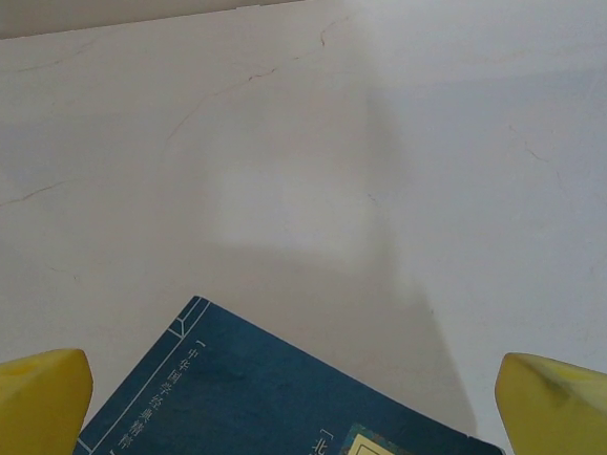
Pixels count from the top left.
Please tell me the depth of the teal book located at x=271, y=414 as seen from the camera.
I'd estimate 141 mm.

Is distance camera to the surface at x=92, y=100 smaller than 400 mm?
yes

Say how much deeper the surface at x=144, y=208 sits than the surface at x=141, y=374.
Around 66 mm, I think.

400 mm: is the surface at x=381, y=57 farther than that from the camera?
no

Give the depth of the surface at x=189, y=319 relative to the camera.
172 mm, roughly.

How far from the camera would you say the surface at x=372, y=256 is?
Looks like 188 mm.

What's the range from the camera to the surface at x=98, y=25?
Maybe 419 mm.

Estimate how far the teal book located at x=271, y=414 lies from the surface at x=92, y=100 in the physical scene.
roughly 271 mm

